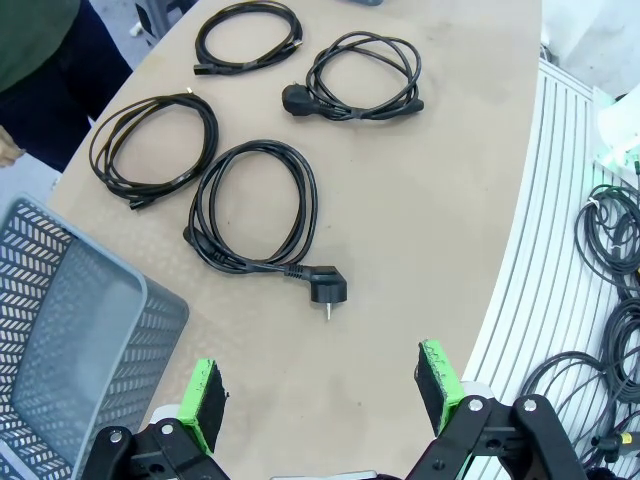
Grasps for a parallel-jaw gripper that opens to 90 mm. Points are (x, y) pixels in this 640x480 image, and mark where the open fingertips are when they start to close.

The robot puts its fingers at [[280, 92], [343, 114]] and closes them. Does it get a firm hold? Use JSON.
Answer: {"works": false, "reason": "finger_hits_object"}

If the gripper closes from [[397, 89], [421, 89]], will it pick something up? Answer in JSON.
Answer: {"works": true}

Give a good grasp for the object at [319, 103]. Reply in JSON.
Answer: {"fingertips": [[351, 140], [352, 100]]}

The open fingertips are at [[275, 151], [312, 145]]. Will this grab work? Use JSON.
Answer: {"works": false, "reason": "finger_hits_object"}

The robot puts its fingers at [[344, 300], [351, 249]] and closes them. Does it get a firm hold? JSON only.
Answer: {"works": false, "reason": "finger_hits_object"}

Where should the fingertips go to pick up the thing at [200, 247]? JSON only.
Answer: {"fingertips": [[258, 290], [266, 240]]}

